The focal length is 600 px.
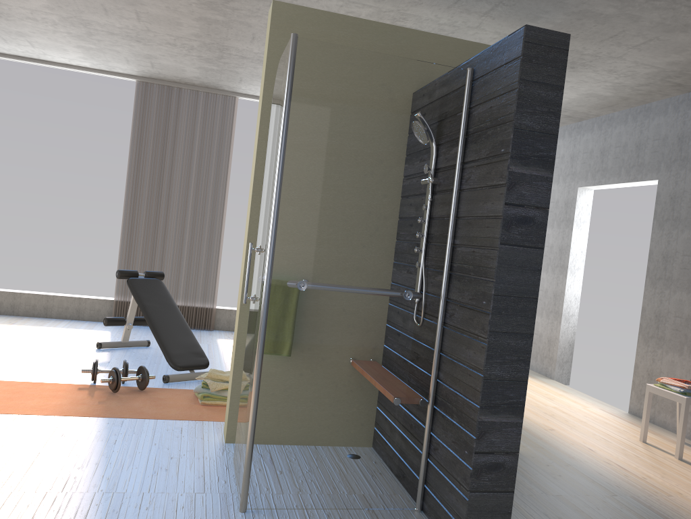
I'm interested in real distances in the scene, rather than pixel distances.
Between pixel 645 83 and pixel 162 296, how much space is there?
4.43 meters

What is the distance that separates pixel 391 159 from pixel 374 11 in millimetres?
1785

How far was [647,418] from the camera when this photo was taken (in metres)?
4.39

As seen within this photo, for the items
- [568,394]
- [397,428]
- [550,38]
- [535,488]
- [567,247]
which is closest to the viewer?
[550,38]

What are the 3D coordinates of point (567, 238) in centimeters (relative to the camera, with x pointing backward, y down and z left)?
(-639, -23, -237)

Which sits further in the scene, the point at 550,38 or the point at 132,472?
the point at 132,472

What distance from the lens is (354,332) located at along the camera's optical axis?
268 centimetres

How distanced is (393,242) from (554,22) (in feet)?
7.09

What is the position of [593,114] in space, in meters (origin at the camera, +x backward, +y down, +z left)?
(-6.03, -1.46, -2.50)

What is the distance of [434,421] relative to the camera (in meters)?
2.78

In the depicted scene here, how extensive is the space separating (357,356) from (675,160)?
3.81 m

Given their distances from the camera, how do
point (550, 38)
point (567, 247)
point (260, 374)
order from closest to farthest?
point (550, 38) → point (260, 374) → point (567, 247)

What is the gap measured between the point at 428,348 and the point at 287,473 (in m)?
0.84

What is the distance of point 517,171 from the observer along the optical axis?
2369 mm

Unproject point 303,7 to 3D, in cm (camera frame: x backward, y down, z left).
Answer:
(-338, -142, 24)

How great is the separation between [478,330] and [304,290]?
0.76m

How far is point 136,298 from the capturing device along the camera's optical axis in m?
5.08

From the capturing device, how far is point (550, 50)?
2373mm

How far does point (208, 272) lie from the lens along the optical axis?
6.95 meters

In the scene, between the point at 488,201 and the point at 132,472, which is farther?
the point at 132,472

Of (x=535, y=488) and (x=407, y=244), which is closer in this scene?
(x=407, y=244)

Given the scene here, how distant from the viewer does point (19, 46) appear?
590 cm

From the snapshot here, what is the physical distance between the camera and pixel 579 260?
636cm
